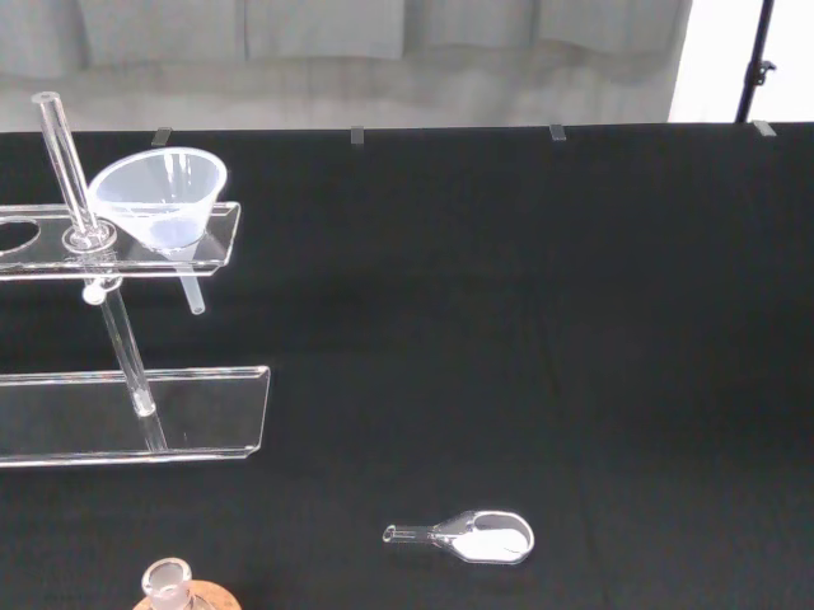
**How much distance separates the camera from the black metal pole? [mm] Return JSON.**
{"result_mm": 1370}

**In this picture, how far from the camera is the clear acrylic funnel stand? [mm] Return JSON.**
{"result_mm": 657}

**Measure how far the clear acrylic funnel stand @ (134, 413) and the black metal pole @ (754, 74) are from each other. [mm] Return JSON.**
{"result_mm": 1203}

